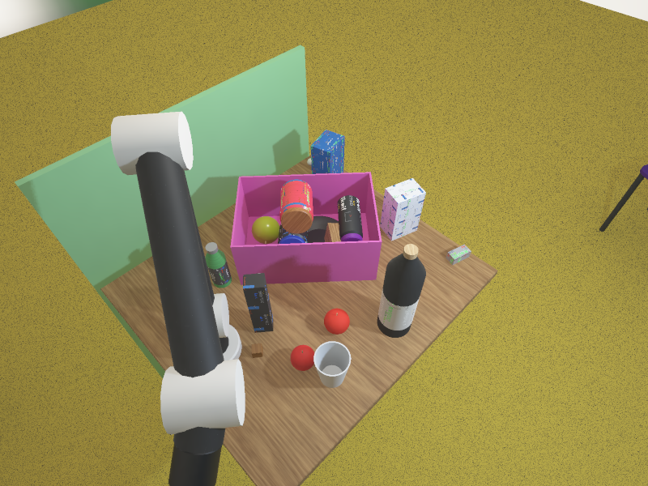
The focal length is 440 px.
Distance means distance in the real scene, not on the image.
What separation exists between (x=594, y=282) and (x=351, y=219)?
1800 millimetres

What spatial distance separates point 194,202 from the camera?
1.38 meters

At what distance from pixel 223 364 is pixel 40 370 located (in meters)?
1.84

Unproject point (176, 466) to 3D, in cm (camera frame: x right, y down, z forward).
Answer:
(-21.7, 32.9, 64.7)

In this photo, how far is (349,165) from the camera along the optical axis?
9.538 ft

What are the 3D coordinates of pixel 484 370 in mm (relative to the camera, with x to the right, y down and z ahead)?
(737, 585, 2015)

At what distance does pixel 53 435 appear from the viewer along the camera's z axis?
185.1cm

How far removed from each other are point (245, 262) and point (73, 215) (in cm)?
44.2

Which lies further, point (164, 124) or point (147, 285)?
point (147, 285)

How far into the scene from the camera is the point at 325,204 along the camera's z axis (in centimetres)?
136.0

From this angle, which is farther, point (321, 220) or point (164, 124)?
point (321, 220)

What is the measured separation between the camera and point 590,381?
77.87 inches

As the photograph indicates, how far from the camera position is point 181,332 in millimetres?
655

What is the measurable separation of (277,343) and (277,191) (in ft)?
1.48

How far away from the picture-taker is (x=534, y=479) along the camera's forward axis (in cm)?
173.2

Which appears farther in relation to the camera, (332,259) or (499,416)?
(499,416)

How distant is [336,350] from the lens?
1.03 meters
